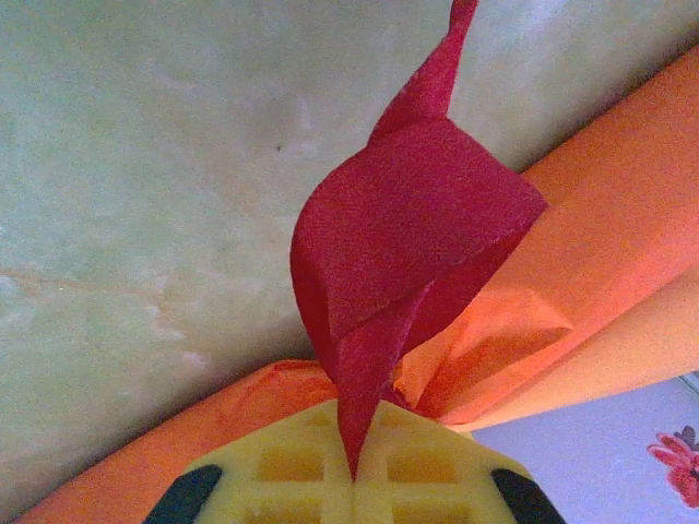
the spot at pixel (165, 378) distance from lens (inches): 5.7
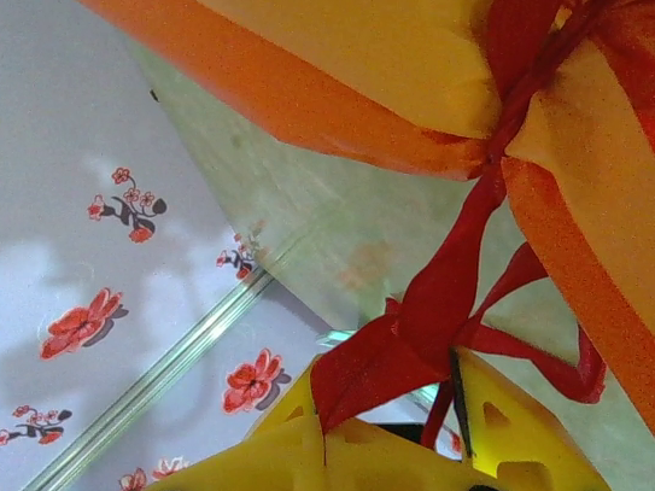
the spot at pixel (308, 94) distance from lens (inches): 4.6
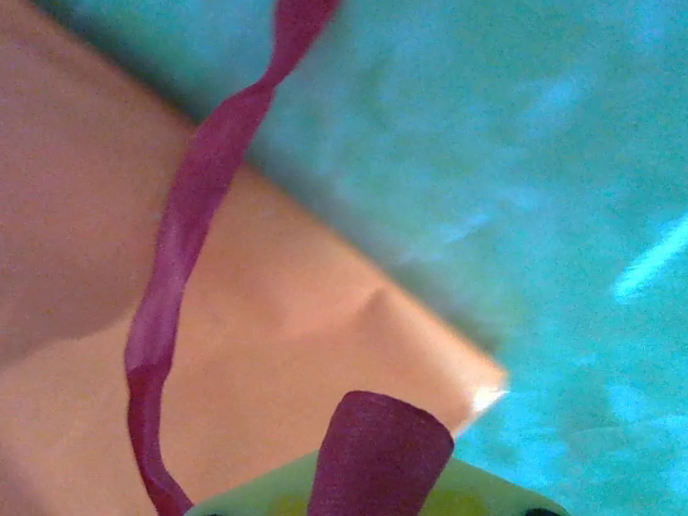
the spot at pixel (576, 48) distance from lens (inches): 5.1
